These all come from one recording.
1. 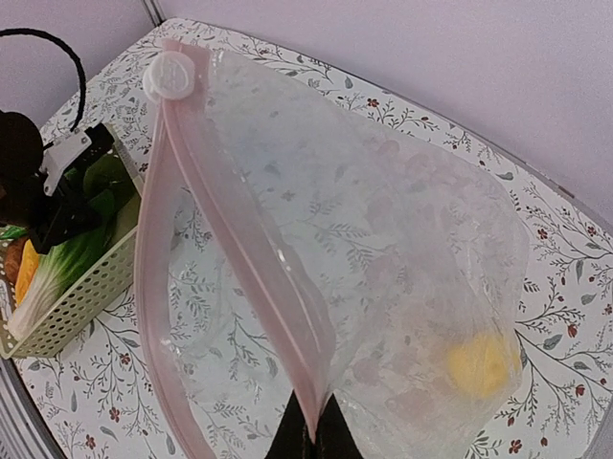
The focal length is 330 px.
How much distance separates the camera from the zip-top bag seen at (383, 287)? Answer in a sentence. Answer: It's about 35.0 cm away.
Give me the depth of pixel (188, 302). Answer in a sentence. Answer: It's 35.5 cm away.
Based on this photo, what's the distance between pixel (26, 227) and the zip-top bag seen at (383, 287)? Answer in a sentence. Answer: That's roughly 39.7 cm.
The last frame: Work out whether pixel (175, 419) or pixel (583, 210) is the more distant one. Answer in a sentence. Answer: Pixel (583, 210) is further.
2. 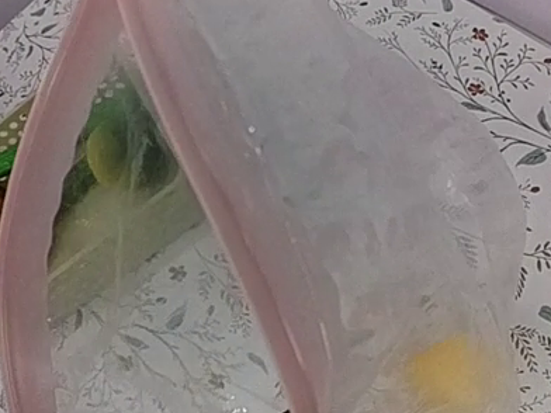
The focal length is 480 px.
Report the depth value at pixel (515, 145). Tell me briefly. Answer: 39.9 cm, roughly.
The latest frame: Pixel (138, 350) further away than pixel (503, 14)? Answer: no
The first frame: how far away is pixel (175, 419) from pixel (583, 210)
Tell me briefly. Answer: Roughly 59.2 cm.
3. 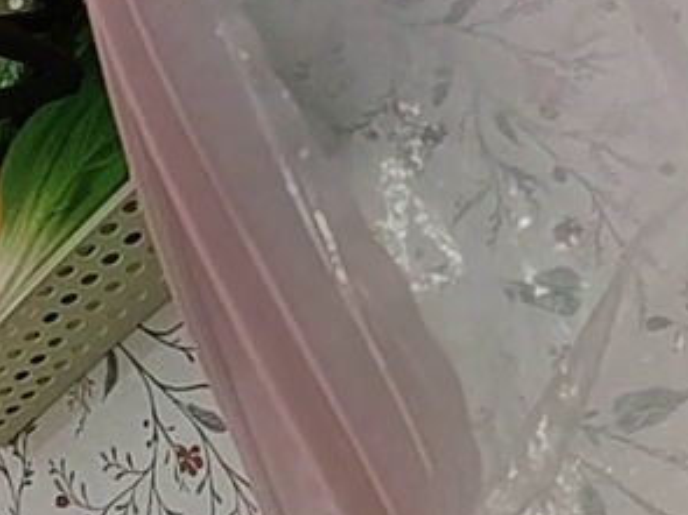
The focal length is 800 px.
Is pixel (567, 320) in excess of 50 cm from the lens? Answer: no
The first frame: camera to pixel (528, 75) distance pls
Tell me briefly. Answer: Estimated at 29.9 cm.
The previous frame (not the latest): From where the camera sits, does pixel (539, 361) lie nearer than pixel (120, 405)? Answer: yes
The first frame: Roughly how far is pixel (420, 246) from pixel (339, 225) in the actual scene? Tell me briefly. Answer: ~10.0 cm
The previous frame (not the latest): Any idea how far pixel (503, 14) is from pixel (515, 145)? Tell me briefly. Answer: 18.3 cm
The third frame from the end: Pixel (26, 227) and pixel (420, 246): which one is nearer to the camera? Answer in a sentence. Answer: Pixel (26, 227) sits closer.
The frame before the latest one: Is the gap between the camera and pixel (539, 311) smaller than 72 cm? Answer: yes
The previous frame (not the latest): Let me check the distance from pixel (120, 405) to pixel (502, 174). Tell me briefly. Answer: roughly 39.4 cm
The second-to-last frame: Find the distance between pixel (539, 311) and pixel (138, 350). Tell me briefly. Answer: Looks like 34.2 cm.
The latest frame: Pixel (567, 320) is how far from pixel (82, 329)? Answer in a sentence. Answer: They're about 22.7 cm apart.
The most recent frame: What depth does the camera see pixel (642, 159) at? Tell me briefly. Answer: 29.3 cm or so.
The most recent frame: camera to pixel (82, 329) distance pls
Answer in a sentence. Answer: I'd estimate 37.3 cm.
